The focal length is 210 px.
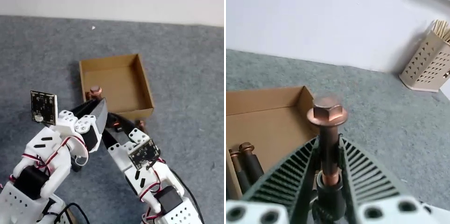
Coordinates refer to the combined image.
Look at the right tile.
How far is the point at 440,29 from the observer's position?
1.942 ft

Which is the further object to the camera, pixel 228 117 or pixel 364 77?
pixel 364 77

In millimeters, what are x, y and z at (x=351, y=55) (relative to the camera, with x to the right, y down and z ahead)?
(35, -149, 557)

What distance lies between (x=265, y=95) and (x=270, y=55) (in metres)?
0.181

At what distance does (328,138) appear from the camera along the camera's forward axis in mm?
115

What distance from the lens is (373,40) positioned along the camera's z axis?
546 millimetres

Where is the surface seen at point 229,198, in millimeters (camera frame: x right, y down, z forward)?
(-125, 99, 240)

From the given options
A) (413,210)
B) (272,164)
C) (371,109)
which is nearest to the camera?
(413,210)

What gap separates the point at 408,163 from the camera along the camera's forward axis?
410 mm

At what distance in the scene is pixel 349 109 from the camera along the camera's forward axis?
0.451 meters

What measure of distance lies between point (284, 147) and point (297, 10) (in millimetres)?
276

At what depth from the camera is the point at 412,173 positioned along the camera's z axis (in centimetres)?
39.4

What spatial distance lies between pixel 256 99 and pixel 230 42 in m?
0.178

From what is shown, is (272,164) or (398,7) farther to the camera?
(398,7)

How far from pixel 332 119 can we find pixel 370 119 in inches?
14.02

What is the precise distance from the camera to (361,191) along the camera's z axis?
0.085 m

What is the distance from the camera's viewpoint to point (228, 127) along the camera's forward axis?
302 mm
